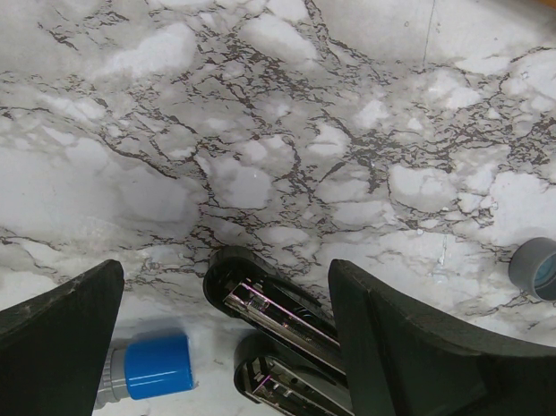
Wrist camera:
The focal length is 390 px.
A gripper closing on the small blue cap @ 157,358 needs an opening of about 3.1 cm.
